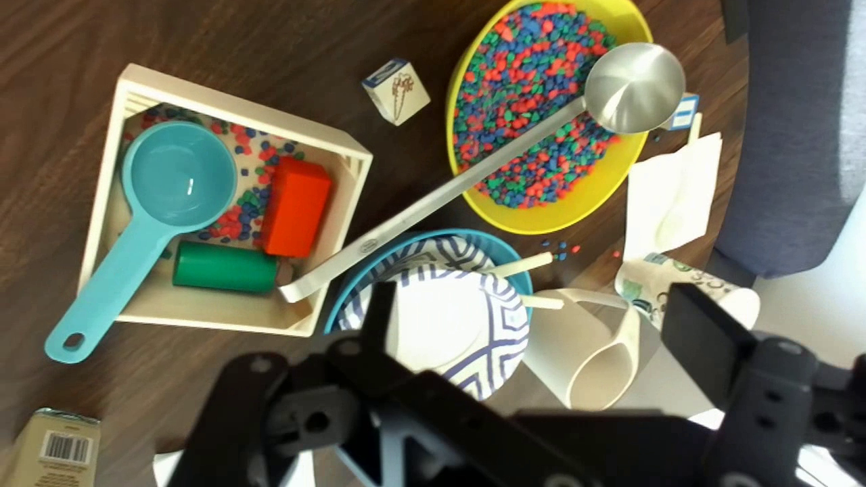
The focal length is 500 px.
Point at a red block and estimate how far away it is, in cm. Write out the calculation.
Location: (296, 207)
Edges: (286, 257), (308, 161)
Span in the image = sqrt((308 - 286)^2 + (257 - 161)^2) = 98 px
Real span: about 6.6 cm
Distance from the camera = focal length * real span / span in the image = 500 * 6.6 / 98 = 33.7 cm
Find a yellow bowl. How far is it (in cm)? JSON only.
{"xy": [575, 215], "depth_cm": 39.2}
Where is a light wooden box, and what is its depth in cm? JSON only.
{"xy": [237, 111], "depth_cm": 27.3}
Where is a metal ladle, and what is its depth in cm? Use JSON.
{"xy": [434, 199], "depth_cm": 31.9}
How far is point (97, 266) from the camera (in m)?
0.267
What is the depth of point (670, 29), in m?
0.436
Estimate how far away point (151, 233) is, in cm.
27.3
